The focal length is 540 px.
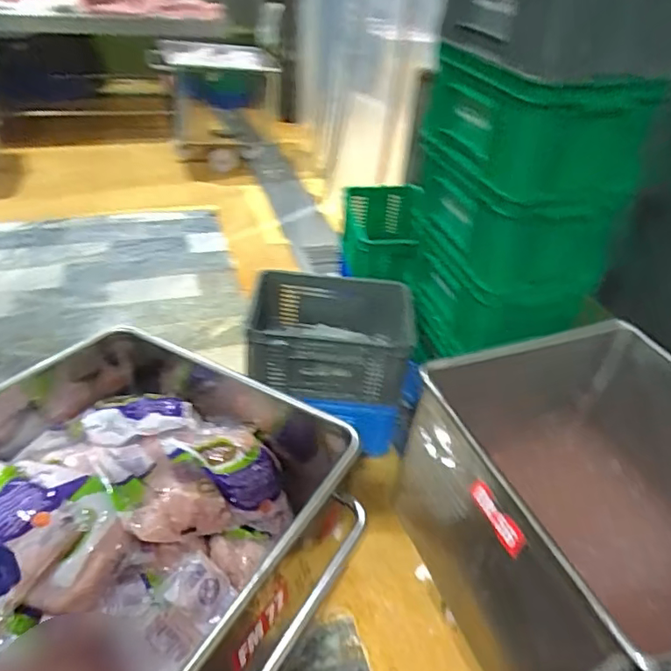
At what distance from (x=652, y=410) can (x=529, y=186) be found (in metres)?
0.665

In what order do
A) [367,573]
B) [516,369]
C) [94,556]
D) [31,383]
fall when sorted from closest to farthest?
[94,556] → [31,383] → [516,369] → [367,573]

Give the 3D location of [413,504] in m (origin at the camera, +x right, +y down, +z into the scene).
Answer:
(0.194, 0.417, 1.326)

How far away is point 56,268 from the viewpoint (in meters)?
2.583

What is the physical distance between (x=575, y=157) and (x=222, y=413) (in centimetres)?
100.3

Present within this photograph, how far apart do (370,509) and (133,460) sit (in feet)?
3.292

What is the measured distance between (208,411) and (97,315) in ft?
4.511

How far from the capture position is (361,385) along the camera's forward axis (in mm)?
1714

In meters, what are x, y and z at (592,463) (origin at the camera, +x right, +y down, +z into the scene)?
(0.687, 0.343, 1.432)

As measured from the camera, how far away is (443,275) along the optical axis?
1.694 metres

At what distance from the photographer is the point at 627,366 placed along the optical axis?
1.430m

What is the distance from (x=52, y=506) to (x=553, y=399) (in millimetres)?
1259

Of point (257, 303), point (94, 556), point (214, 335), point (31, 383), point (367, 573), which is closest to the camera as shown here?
point (94, 556)

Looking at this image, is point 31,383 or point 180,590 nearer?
point 180,590

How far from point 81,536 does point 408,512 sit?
758mm

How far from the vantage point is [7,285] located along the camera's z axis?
2494mm

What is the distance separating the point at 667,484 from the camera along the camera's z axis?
52.04 inches

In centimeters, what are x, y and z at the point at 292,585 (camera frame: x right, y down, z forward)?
(-7.8, 45.1, 96.7)

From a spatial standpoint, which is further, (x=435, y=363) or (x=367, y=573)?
(x=367, y=573)

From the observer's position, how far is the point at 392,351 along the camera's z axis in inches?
63.36

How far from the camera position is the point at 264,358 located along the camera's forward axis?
5.512 feet

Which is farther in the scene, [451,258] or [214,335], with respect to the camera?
[214,335]

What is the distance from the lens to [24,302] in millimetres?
2417
